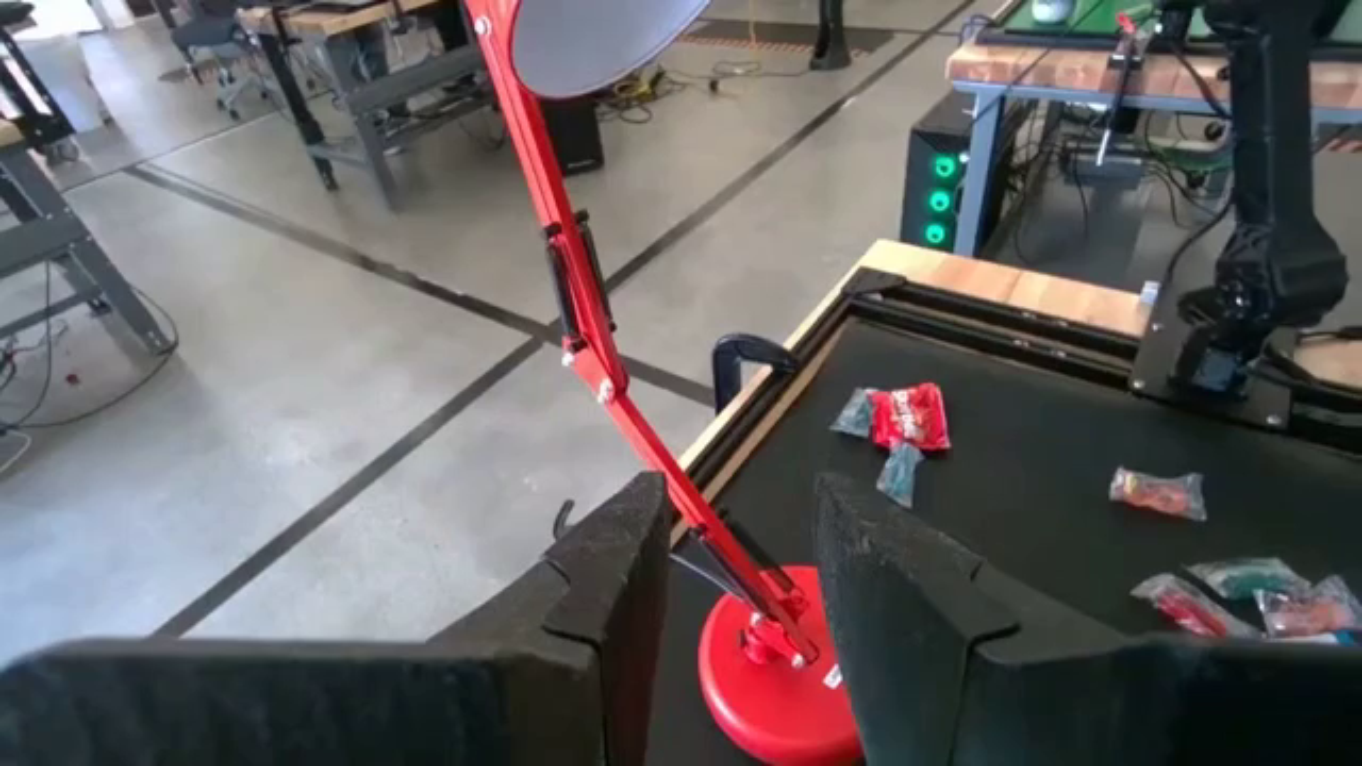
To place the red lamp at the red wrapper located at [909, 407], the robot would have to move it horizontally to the right in the image.
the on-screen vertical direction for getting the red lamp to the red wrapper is down
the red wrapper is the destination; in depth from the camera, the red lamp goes farther
